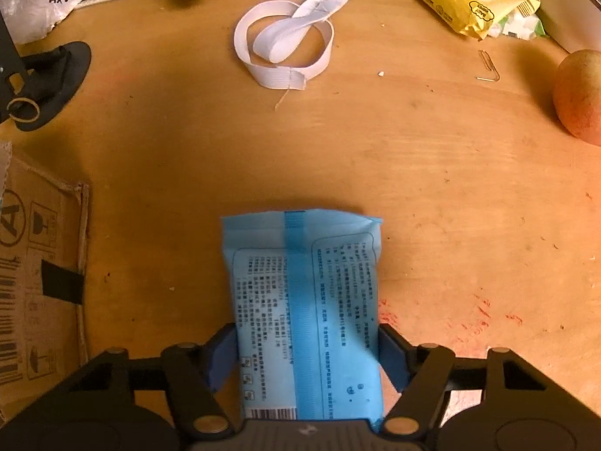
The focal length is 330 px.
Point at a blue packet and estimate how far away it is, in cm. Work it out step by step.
Pixel: (303, 277)
Edges: (235, 318), (376, 316)
Apparent size = sqrt((376 - 235)^2 + (318 - 316)^2) = 141 px
True size: about 6.0 cm
Distance from the camera = focal length * true size / apparent size = 330 * 6.0 / 141 = 14.0 cm
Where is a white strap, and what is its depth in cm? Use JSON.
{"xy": [281, 38], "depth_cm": 16.1}
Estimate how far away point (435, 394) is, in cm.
6.6
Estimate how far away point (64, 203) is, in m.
0.14
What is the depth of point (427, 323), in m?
0.16
